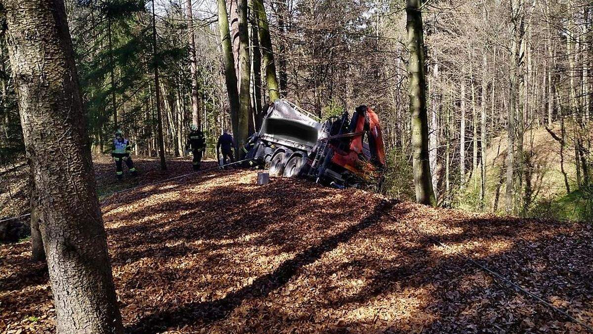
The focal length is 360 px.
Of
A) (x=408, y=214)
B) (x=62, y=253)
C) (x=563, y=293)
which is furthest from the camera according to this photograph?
(x=408, y=214)

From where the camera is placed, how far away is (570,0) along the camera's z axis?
49.0 feet

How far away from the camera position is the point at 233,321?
3.98 metres

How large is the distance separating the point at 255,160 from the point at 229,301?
9470mm

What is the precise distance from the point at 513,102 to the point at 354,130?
819 cm

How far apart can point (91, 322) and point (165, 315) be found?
1125 millimetres

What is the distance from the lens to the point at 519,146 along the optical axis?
15.5 metres

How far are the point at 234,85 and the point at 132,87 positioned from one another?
586cm

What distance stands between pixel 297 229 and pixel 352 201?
2.15 metres

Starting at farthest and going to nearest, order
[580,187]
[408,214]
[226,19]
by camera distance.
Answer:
[226,19] → [580,187] → [408,214]

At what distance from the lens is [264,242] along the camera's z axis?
608 centimetres

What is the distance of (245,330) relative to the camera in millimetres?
3828

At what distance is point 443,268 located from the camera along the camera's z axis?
16.1 ft

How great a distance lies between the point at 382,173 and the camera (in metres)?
11.2

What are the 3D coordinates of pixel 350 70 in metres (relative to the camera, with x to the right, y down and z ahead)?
(3.21, -5.80, 21.73)

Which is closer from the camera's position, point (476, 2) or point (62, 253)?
point (62, 253)

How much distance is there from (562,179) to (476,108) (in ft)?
21.1

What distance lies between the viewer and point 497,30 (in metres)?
15.1

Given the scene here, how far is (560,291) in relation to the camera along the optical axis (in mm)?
4152

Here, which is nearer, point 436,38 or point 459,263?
point 459,263

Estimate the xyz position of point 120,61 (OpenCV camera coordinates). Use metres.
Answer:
(-7.22, -4.35, 14.93)

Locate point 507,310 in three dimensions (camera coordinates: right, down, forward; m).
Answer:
(2.24, 1.52, 3.86)

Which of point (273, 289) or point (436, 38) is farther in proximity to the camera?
point (436, 38)
